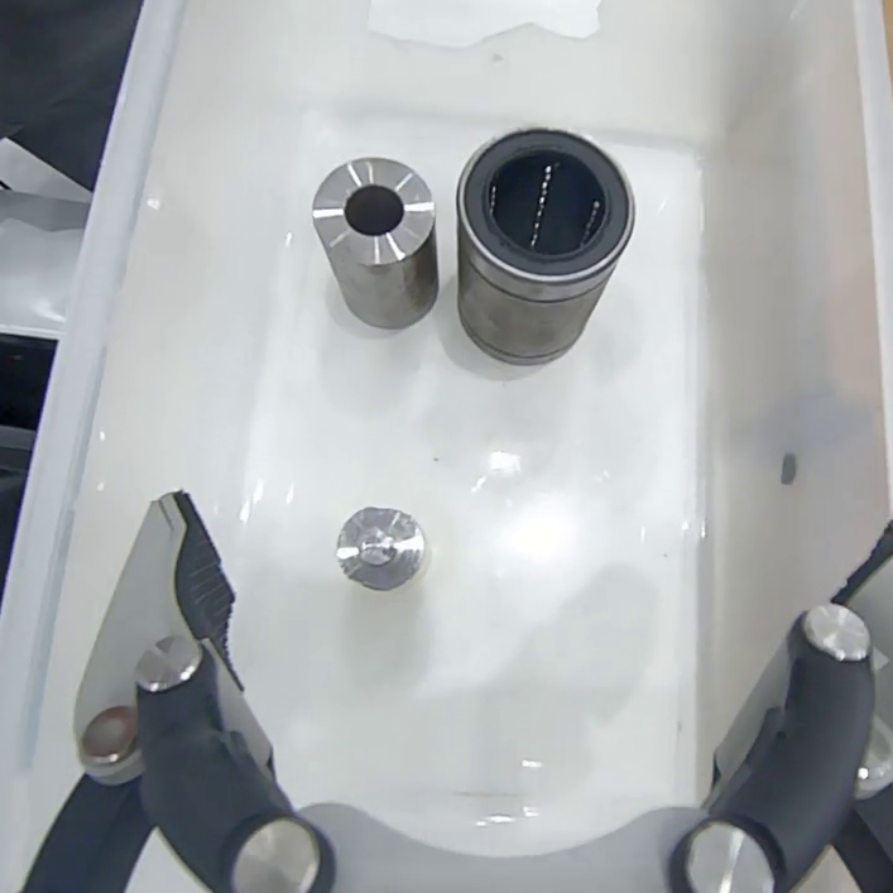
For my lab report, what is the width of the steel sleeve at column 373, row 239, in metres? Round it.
About 0.04m.
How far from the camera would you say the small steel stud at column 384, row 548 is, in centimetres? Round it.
About 18cm.
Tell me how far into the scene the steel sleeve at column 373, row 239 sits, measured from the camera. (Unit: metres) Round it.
About 0.19m.
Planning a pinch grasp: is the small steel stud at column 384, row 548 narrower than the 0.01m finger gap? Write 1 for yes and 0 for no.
0
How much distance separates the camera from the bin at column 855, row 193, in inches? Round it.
About 6in.
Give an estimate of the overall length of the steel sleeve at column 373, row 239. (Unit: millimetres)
About 57mm.
